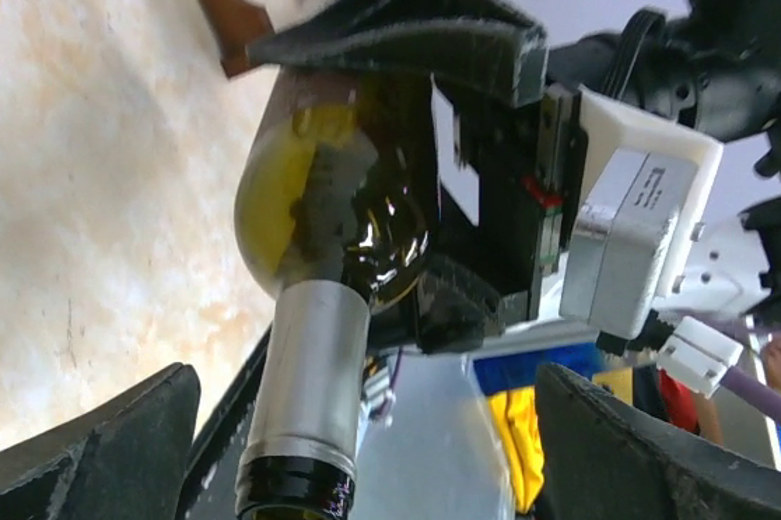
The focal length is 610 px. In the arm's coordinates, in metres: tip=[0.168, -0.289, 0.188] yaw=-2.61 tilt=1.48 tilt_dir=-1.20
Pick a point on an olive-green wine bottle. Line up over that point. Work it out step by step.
Olive-green wine bottle: at (335, 203)
Going straight down, the gripper lands at: (344, 380)
Gap right in the image: about 0.004 m
Gap up in the image: about 0.062 m
Image right, in the arm's axes = (cos(yaw), sin(yaw)) = (cos(-2.61), sin(-2.61)) = (-0.862, -0.507)
Image up, in the arm's axes = (-sin(yaw), cos(yaw)) = (0.507, -0.862)
Move = gap right * image right + gap up * image up = 0.004 * (-0.862, -0.507) + 0.062 * (0.507, -0.862) = (0.028, -0.055) m
Target = tip + move = (0.168, -0.289) + (0.028, -0.055) = (0.196, -0.344) m
Length of the move = sqrt(0.028^2 + (-0.055)^2) = 0.062 m
Lined up already (within 0.02 m)? 0.062 >= 0.02, so no
